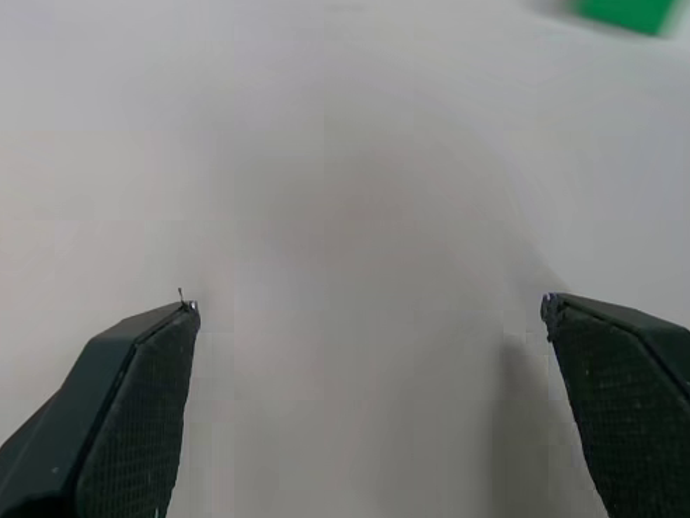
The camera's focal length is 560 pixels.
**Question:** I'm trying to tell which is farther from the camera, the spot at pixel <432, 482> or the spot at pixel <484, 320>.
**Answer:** The spot at pixel <484, 320>.

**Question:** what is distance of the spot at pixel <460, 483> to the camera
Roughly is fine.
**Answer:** 9 centimeters.

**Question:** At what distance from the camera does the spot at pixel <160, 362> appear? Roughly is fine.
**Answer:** 8 centimeters.

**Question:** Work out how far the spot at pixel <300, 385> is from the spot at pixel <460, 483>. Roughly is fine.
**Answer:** 3 centimeters.

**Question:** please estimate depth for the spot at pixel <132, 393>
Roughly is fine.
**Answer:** 7 centimeters.

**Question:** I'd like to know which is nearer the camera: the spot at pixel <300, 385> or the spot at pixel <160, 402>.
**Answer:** The spot at pixel <160, 402>.

